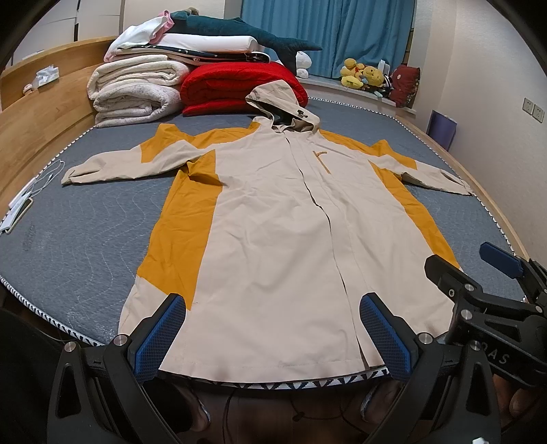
How much more distant than pixel 407,87 is pixel 328,73? In centimeters, please. Format: JSON Answer: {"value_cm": 50.2}
Please report the distance between the lens and pixel 199,260. In centimeters, please. Format: JSON Answer: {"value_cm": 30.5}
How far from the camera would you say pixel 301,365 is? In centimeters, please. Format: JSON Answer: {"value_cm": 21.1}
Which of pixel 351,102 and pixel 131,147 is at the greater distance from the camera? Format: JSON Answer: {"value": "pixel 351,102"}
Tell me the distance between the camera and pixel 305,302. In centimeters, please. Format: JSON Answer: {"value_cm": 27.2}
